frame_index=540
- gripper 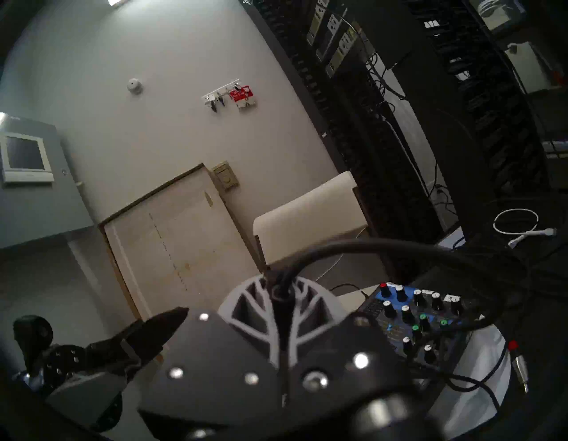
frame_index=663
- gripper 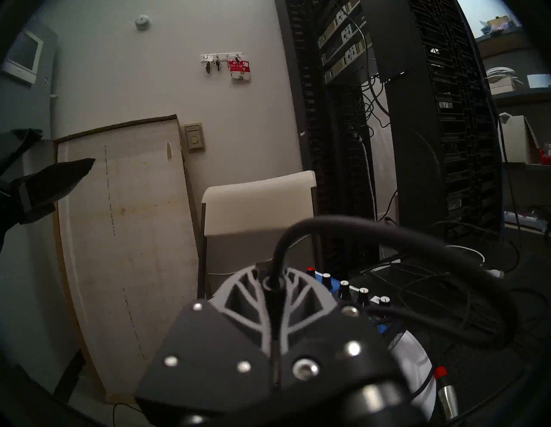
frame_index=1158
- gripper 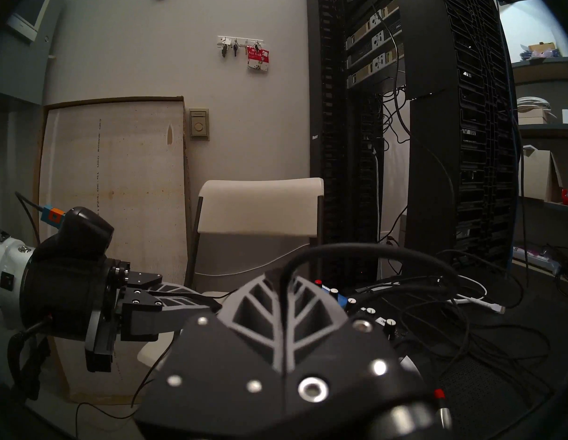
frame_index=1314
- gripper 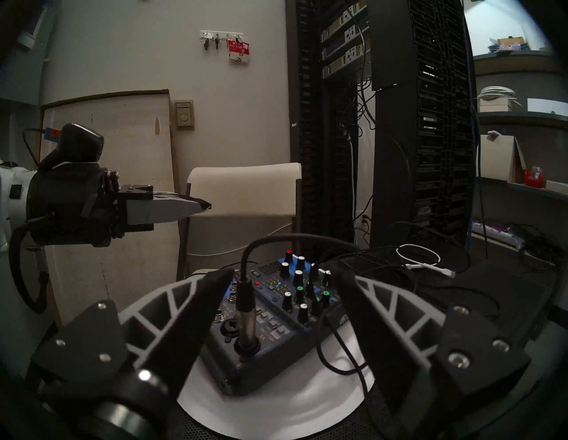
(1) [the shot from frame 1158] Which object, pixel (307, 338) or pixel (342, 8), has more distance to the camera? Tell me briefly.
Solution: Pixel (342, 8) is deeper.
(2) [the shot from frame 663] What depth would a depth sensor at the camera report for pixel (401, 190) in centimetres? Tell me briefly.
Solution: Pixel (401, 190) sits about 51.5 cm away.
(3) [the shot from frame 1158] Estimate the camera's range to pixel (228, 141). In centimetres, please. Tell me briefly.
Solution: The camera is 103.9 cm from pixel (228, 141).
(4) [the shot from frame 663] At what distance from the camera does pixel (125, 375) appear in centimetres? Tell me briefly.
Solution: Estimated at 78.8 cm.
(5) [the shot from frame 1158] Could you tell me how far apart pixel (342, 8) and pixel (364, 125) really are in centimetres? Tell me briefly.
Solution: Roughly 57.2 cm in a straight line.
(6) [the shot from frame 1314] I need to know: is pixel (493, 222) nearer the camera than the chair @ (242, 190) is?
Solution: no
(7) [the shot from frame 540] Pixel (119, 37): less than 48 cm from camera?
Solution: no
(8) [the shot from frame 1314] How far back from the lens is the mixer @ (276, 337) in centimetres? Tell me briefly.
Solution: 18.6 cm, roughly.
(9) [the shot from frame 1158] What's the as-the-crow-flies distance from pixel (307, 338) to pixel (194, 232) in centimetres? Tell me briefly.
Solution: The distance is about 83.7 cm.
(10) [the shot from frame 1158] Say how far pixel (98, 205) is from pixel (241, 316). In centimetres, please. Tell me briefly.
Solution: That's roughly 99.3 cm.
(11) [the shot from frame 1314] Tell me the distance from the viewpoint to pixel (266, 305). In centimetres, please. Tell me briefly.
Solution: Pixel (266, 305) sits about 22.9 cm away.
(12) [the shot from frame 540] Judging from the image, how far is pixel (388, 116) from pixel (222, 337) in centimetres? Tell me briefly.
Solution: 127.5 cm
